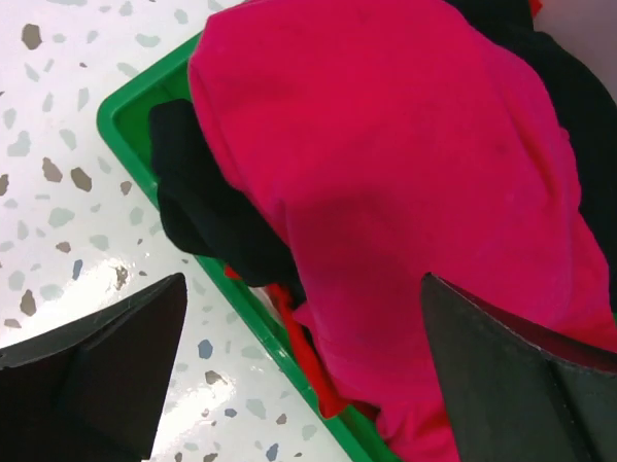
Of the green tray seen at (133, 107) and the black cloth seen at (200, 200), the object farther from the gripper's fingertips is the green tray.
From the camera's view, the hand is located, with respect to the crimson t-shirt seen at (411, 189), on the left.
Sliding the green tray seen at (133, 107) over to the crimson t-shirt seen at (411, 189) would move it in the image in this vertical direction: down.
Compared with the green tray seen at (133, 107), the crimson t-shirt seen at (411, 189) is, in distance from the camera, closer.
